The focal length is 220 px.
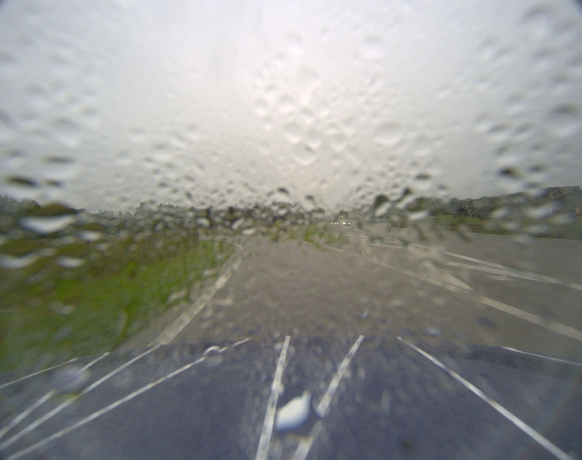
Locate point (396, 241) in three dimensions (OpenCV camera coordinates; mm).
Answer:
(7574, 800, 15834)

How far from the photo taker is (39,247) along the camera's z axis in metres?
40.3

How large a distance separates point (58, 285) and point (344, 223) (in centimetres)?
7862

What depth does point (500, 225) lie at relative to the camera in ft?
57.8

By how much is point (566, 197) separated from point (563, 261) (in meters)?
20.9

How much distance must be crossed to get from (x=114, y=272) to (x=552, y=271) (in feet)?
45.4

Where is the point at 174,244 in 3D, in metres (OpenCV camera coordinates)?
(-7.20, 0.91, 13.30)

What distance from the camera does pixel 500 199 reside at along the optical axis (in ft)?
89.3

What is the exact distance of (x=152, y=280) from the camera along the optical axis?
7.56 metres

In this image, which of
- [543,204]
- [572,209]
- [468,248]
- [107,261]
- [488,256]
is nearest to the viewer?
[107,261]

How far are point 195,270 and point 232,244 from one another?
44.8ft

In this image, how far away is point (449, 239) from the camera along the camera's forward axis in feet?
49.6

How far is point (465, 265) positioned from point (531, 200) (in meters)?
25.7

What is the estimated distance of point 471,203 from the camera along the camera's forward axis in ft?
109

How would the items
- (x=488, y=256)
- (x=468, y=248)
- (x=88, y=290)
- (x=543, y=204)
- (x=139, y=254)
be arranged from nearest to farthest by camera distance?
(x=88, y=290)
(x=488, y=256)
(x=139, y=254)
(x=468, y=248)
(x=543, y=204)

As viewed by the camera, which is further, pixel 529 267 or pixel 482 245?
pixel 482 245

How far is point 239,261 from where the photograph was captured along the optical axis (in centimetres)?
1043

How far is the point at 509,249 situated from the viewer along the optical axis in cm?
1004

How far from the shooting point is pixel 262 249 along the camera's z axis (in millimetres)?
15004

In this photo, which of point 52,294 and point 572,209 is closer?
point 52,294

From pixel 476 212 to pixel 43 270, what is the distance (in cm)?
4263

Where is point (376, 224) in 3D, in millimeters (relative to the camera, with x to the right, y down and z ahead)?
(11620, -731, 29843)

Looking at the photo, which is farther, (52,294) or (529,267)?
(529,267)
